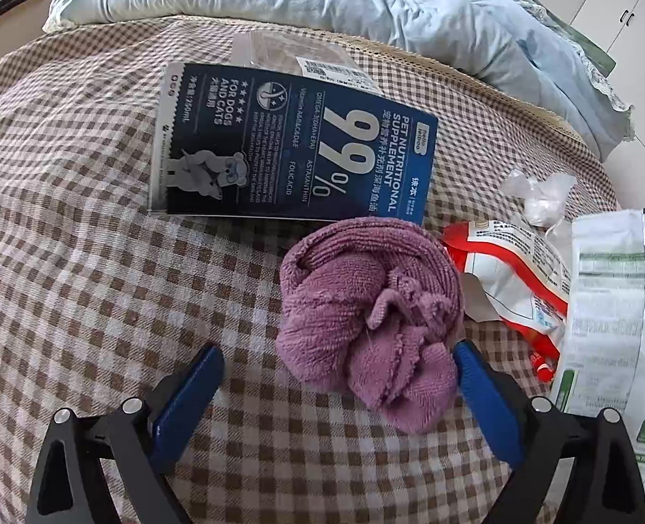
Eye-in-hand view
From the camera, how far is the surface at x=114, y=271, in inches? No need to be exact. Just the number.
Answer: 4
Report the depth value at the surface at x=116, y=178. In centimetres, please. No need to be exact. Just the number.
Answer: 13
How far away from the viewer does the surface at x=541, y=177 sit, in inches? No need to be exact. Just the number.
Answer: 13
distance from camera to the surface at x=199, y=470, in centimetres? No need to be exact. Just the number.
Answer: 8
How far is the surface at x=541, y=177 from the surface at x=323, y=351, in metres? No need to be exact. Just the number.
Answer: 0.42
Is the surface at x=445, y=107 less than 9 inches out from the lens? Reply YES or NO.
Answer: NO
